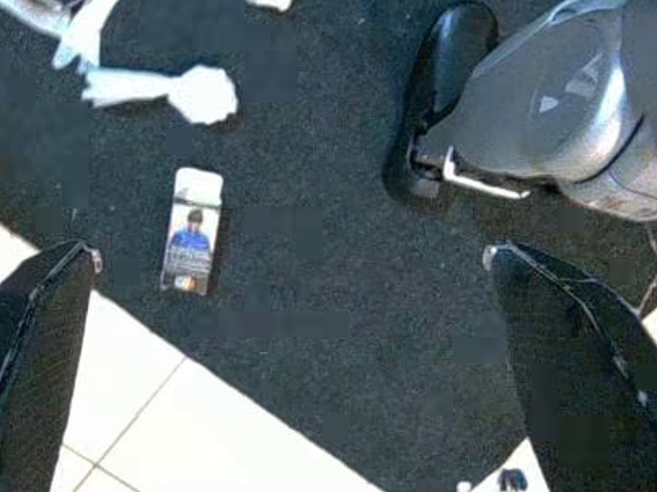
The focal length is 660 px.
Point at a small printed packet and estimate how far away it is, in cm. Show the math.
Pixel: (199, 189)
Edges: (183, 290), (201, 171)
Size in pixels = √((201 - 183)² + (290 - 171)²) = 120 px
Real size ≈ 12.1 cm
Depth = focal length × real size / size in pixels = 660 × 12.1 / 120 = 66.5 cm
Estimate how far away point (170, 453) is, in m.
0.72
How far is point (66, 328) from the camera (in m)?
0.09
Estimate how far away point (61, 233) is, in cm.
66.3
